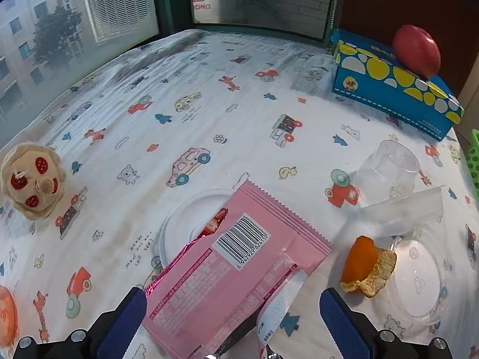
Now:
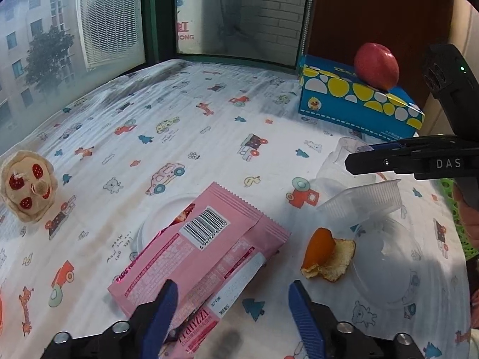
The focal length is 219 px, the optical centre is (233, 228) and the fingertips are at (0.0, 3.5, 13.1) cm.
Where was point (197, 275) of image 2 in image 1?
[234, 298]
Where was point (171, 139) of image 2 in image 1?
[192, 119]
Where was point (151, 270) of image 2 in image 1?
[180, 292]
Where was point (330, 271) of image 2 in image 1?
[369, 285]
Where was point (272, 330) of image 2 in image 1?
[304, 346]
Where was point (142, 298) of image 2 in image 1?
[170, 324]
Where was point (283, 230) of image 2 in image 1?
[325, 241]
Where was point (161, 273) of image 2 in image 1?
[193, 297]
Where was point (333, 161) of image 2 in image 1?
[374, 166]
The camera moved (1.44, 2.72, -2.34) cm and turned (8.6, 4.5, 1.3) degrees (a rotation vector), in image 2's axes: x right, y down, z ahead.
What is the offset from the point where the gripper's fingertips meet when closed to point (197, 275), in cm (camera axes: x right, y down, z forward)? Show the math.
Match in image 1: (234, 298)
Lens distortion: small
With the camera's turn undone = (234, 298) rotated by (-8.6, -4.5, -1.3) degrees = (218, 337)
Disparity in y = 337 - 275 = 62 px
Pixels from centre = 337 - 228 = 109 px
Depth = (focal length * move down - pixels from centre * move ahead) / disparity = (219 * 2.72 - 109 * (-2.34)) / 62 = (595.68 - (-255.06)) / 62 = 850.74 / 62 = 13.7 cm
Right of the camera = (x - centre x) * depth / focal length = (197 - 233) * 13.7 / 219 = -2.3 cm
Down from the camera = (y - centre y) * depth / focal length = (275 - 228) * 13.7 / 219 = 2.9 cm
Offset = (right, down, depth) - fingertips = (-2.3, 2.9, 13.7) - (0.0, 3.5, 13.1) = (-2.3, -0.6, 0.6) cm
Between the fingers? maybe
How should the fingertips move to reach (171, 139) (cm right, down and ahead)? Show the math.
Match in image 1: (192, 119)
Lens distortion: too large to triangulate
Depth ≈ 27.0 cm
Right of the camera ≈ -8.5 cm
Down from the camera ≈ -12.1 cm
Offset = (right, down, depth) - fingertips = (-8.5, -12.1, 27.0) - (0.0, 3.5, 13.1) = (-8.5, -15.6, 13.9) cm
Between the fingers? no
